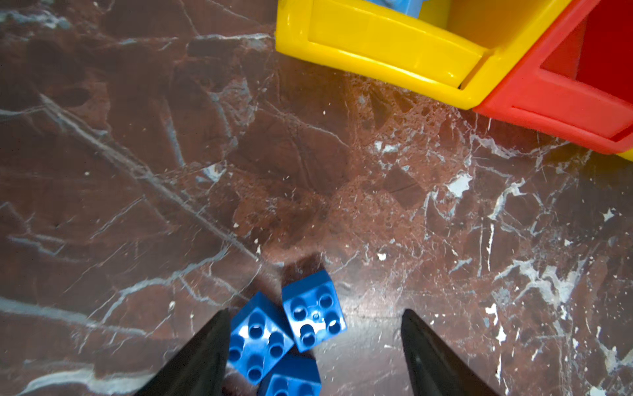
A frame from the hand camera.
**Is a rightward sweep from the image centre the one that risks meeting the red container at (563,94)?**
yes

**Would the red container at (563,94) be cut away before the middle if you cropped the photo bit by bit from its left side?**
no

